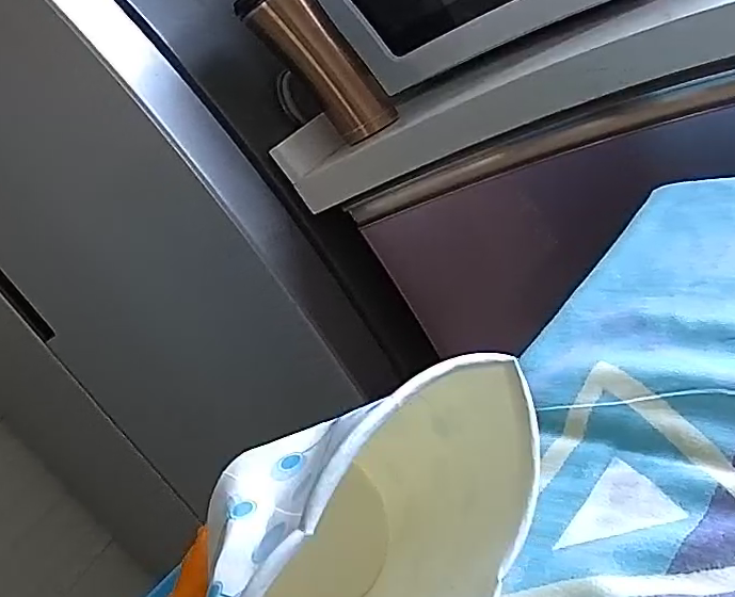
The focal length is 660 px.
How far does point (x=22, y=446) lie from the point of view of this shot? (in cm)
125.1
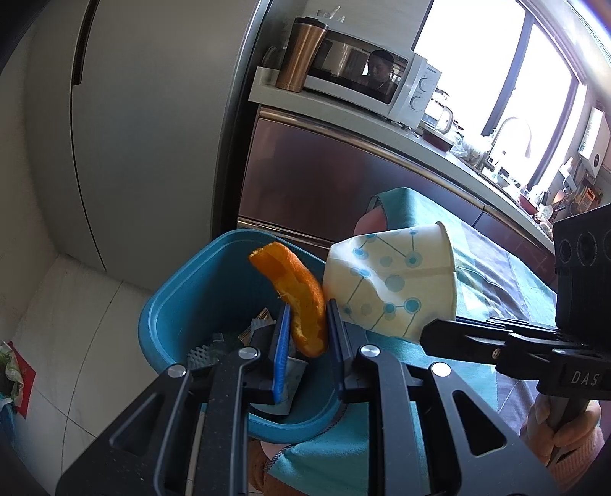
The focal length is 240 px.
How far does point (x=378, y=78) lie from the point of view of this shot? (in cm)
53.6
